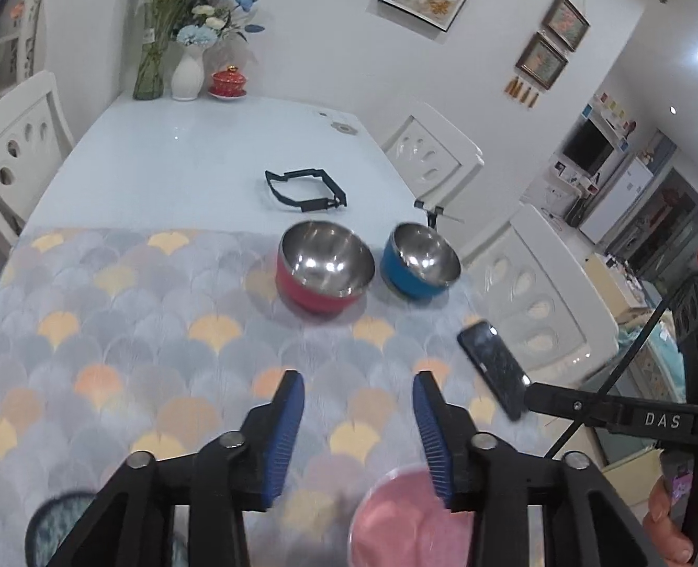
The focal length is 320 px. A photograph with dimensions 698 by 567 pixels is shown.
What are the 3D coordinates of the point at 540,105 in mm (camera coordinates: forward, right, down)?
(1090, 847, -811)

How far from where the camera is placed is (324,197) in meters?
0.579

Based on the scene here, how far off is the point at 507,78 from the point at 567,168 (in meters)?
3.324

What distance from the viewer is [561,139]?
4.152ft

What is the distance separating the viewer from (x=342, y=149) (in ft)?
2.497

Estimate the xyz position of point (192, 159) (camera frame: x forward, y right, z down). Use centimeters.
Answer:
(52.1, -29.3, -23.5)

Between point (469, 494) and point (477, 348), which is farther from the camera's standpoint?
point (477, 348)

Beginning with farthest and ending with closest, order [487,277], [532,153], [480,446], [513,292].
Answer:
[532,153] → [487,277] → [513,292] → [480,446]

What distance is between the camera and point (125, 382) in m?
0.243

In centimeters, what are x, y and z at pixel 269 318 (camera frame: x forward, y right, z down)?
(35.7, -9.1, 3.9)

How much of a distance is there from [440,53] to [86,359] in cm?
121.1

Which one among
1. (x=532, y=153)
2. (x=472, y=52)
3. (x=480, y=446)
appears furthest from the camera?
(x=532, y=153)

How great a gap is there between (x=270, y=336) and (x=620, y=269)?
12.813 feet

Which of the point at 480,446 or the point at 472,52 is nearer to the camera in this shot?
the point at 480,446

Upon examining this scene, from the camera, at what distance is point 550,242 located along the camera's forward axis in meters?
0.508

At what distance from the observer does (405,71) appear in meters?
0.903

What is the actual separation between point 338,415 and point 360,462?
0.179 ft

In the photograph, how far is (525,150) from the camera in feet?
4.208

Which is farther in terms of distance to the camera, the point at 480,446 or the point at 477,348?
the point at 477,348

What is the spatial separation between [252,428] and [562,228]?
4.808 metres

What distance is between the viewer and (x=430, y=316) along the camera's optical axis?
1.494 feet

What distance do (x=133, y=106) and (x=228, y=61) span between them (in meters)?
0.310

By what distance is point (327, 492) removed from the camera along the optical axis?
0.822 feet
